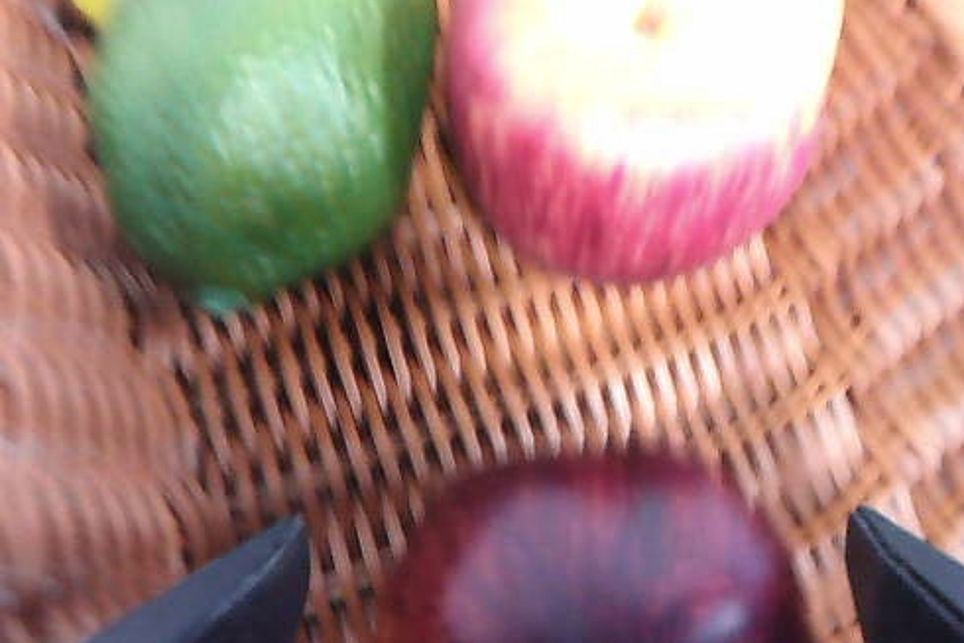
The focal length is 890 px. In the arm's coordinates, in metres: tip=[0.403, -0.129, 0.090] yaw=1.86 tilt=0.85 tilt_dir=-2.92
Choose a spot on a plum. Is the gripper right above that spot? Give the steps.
Plum: pixel (597, 626)
Going straight down, the gripper lands at: (588, 538)
Gap right in the picture ≈ 0.000 m
Gap up in the picture ≈ -0.014 m
Picture right, in the arm's axes = (cos(yaw), sin(yaw)) = (cos(1.86), sin(1.86)) = (-0.285, 0.958)
Picture up, in the arm's axes = (-sin(yaw), cos(yaw)) = (-0.958, -0.285)
Move = gap right * picture right + gap up * picture up = 0.000 * (-0.285, 0.958) + (-0.014) * (-0.958, -0.285) = (0.013, 0.004) m
Target = tip + move = (0.403, -0.129) + (0.013, 0.004) = (0.416, -0.125) m
Distance to move = sqrt(0.013^2 + 0.004^2) = 0.014 m
Lined up (within 0.02 m)? 0.014 < 0.02, so yes
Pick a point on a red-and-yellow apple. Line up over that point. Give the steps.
Red-and-yellow apple: pixel (646, 56)
Going straight down, the gripper lands at: (588, 538)
Gap right in the picture ≈ 0.008 m
Gap up in the picture ≈ 0.071 m
Picture right, in the arm's axes = (cos(yaw), sin(yaw)) = (cos(1.86), sin(1.86)) = (-0.285, 0.958)
Picture up, in the arm's axes = (-sin(yaw), cos(yaw)) = (-0.958, -0.285)
Move = gap right * picture right + gap up * picture up = 0.008 * (-0.285, 0.958) + 0.071 * (-0.958, -0.285) = (-0.070, -0.013) m
Target = tip + move = (0.403, -0.129) + (-0.070, -0.013) = (0.333, -0.142) m
Distance to move = sqrt((-0.070)^2 + (-0.013)^2) = 0.071 m
Lined up already (within 0.02 m)? 0.071 >= 0.02, so no
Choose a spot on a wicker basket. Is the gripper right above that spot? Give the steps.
Wicker basket: pixel (959, 343)
Going straight down, the gripper lands at: (588, 538)
Gap right in the picture ≈ 0.073 m
Gap up in the picture ≈ 0.045 m
Picture right, in the arm's axes = (cos(yaw), sin(yaw)) = (cos(1.86), sin(1.86)) = (-0.285, 0.958)
Picture up, in the arm's axes = (-sin(yaw), cos(yaw)) = (-0.958, -0.285)
Move = gap right * picture right + gap up * picture up = 0.073 * (-0.285, 0.958) + 0.045 * (-0.958, -0.285) = (-0.064, 0.057) m
Target = tip + move = (0.403, -0.129) + (-0.064, 0.057) = (0.339, -0.072) m
Distance to move = sqrt((-0.064)^2 + 0.057^2) = 0.086 m
Lined up (within 0.02 m)? 0.086 >= 0.02, so no
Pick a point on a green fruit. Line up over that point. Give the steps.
Green fruit: pixel (264, 79)
Going straight down, the gripper lands at: (588, 538)
Gap right in the picture ≈ -0.053 m
Gap up in the picture ≈ 0.071 m
Picture right, in the arm's axes = (cos(yaw), sin(yaw)) = (cos(1.86), sin(1.86)) = (-0.285, 0.958)
Picture up, in the arm's axes = (-sin(yaw), cos(yaw)) = (-0.958, -0.285)
Move = gap right * picture right + gap up * picture up = -0.053 * (-0.285, 0.958) + 0.071 * (-0.958, -0.285) = (-0.053, -0.071) m
Target = tip + move = (0.403, -0.129) + (-0.053, -0.071) = (0.350, -0.200) m
Distance to move = sqrt((-0.053)^2 + (-0.071)^2) = 0.089 m
Lined up already (within 0.02 m)? 0.089 >= 0.02, so no
